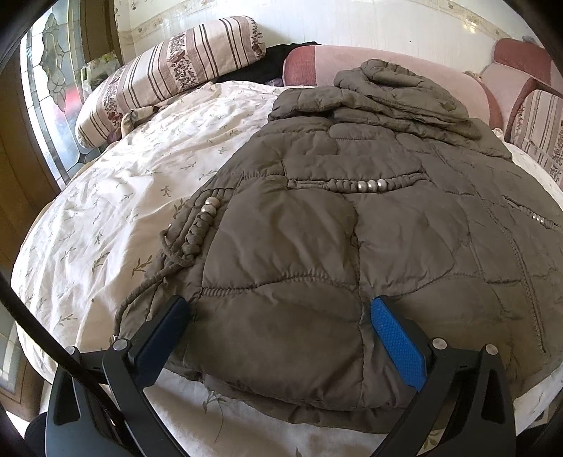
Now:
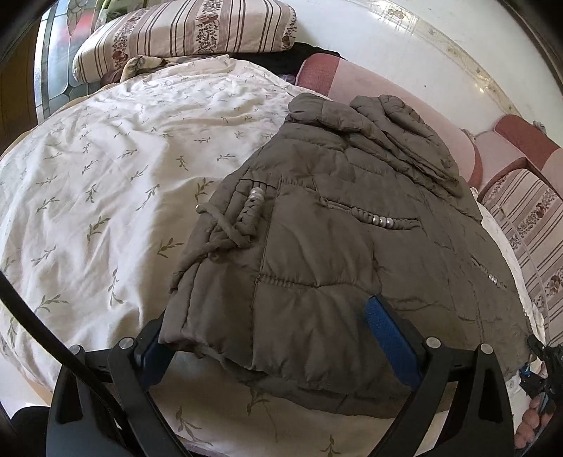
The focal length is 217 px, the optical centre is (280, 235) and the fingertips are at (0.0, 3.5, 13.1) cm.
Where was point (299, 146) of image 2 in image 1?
[268, 138]
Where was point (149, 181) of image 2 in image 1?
[133, 214]
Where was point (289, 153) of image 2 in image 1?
[254, 149]
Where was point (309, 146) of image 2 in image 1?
[279, 135]
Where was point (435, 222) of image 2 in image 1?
[451, 170]
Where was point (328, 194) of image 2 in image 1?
[297, 174]
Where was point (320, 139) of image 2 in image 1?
[295, 126]
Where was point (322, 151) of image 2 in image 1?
[296, 135]
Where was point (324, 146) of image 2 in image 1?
[302, 130]
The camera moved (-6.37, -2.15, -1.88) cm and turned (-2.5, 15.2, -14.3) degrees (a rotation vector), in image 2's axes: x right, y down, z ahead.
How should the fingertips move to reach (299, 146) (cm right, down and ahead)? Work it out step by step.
Match in image 1: (268, 138)
Lens distortion: small
With the camera's turn undone = (268, 138) rotated by (2.5, -15.2, 14.3) degrees = (235, 115)
Disparity in x = 235 − 299 = -64 px
Pixels from centre = 235 − 280 = -45 px
Depth = (focal length × move right − pixels from centre × move ahead) ÷ disparity = (217 × (-6.37) − (-45) × (-1.88)) ÷ (-64) = (-1382.29 − 84.6) ÷ (-64) = -1466.89 ÷ (-64) = 22.9 cm
Right of the camera ≈ 2.2 cm
Down from the camera ≈ -9.9 cm
From the fingertips = (right, down, depth) − fingertips = (2.2, -9.9, 22.9) − (0.0, 3.5, 13.1) = (2.2, -13.4, 9.8) cm
Between the fingers? no
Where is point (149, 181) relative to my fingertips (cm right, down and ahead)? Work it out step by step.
Match in image 1: (133, 214)
Lens distortion: too large to triangulate
Depth by eye ≈ 14.4 cm
Right of the camera ≈ -10.3 cm
Down from the camera ≈ -4.2 cm
From the fingertips = (right, down, depth) − fingertips = (-10.3, -4.2, 14.4) − (0.0, 3.5, 13.1) = (-10.3, -7.7, 1.3) cm
Between the fingers? no
